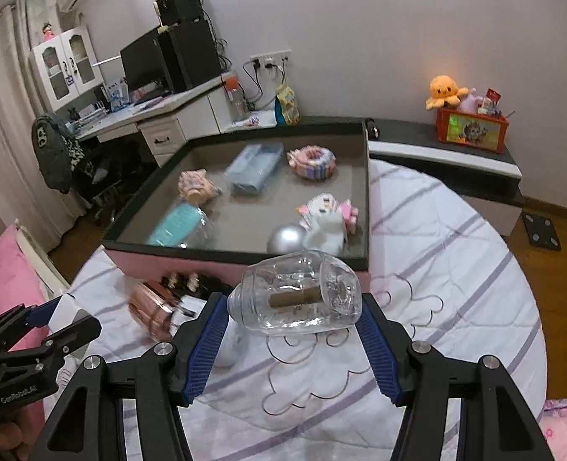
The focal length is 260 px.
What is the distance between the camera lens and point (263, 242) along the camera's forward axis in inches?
10.50

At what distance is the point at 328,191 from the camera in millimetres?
307

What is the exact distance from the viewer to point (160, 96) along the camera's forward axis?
1.282m

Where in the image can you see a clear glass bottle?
(299, 297)

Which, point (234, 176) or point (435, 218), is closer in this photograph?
point (435, 218)

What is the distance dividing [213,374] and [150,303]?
0.079m

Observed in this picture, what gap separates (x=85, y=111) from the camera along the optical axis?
169.4 cm

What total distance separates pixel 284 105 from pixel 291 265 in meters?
1.246

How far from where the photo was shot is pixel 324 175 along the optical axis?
320 mm

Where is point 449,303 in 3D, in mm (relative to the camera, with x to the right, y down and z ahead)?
(135, 59, 174)

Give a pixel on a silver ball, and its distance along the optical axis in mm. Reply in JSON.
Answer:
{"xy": [287, 238], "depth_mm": 210}

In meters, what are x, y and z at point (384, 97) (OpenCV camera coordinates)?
(0.503, -0.670, 1.099)

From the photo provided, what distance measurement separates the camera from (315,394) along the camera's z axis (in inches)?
6.01

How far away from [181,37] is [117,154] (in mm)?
1063

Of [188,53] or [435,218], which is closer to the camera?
[435,218]

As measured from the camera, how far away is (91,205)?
203.4cm

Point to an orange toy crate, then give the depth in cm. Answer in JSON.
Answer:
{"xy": [472, 129], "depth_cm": 82.3}

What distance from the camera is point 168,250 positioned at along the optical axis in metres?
0.208

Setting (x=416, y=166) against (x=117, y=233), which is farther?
(x=416, y=166)

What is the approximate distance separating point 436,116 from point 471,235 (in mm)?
1158
